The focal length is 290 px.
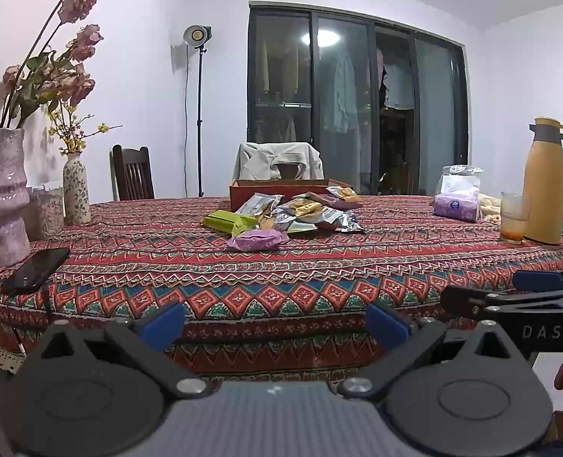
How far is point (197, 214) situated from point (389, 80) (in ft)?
10.615

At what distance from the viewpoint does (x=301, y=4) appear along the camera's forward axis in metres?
1.981

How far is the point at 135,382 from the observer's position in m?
0.053

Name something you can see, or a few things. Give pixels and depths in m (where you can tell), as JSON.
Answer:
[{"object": "smaller patterned vase", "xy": [76, 193], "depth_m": 0.595}, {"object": "table", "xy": [315, 268], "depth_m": 0.378}, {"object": "brown tray", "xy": [248, 189]}, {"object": "snack packets", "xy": [297, 214], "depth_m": 0.568}, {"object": "dark phone", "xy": [35, 271], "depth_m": 0.303}]

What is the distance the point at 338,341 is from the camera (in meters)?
0.295

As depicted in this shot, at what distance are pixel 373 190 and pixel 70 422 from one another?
8.935 ft

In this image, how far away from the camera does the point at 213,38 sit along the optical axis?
6.395ft

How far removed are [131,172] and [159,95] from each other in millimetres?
660

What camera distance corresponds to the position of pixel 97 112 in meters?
0.868

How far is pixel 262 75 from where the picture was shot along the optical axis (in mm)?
2287

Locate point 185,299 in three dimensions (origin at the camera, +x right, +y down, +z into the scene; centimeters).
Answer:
(-10.3, 7.6, 28.8)

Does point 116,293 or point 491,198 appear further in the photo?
point 491,198

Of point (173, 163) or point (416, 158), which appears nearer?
point (173, 163)

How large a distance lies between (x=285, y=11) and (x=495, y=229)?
2549mm

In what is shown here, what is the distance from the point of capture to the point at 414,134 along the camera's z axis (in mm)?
2517

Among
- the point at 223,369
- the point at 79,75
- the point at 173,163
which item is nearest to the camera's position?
the point at 223,369

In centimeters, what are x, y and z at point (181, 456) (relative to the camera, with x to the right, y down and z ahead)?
(-1.7, 4.0, 3.6)

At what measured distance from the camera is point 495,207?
717 mm
